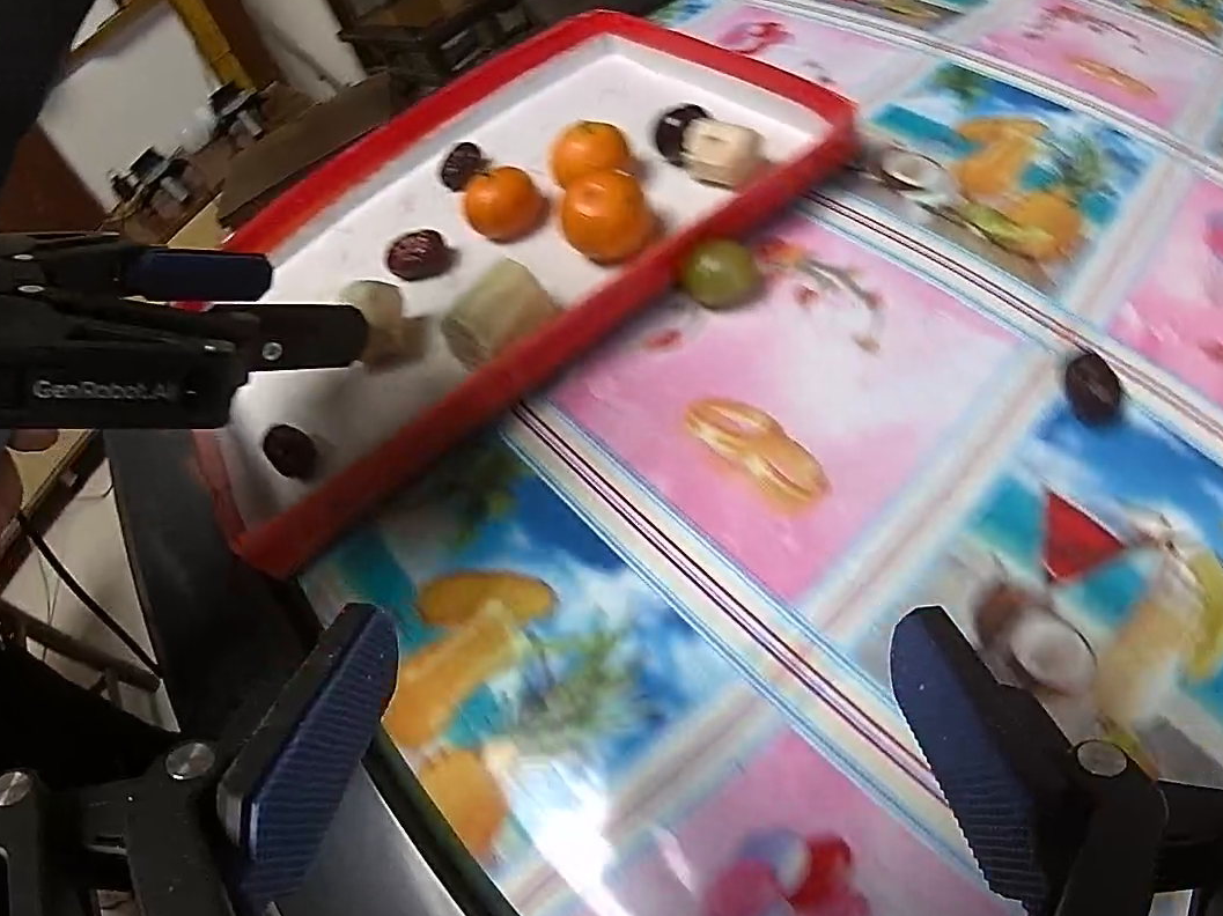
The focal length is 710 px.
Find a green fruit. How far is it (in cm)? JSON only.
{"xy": [721, 273], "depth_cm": 25.0}
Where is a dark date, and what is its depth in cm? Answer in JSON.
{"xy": [1093, 385], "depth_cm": 19.1}
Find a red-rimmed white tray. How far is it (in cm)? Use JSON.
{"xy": [507, 366], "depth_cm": 23.3}
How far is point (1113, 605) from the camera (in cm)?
16.7
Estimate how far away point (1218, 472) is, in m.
0.176
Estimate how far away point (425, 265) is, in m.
0.299
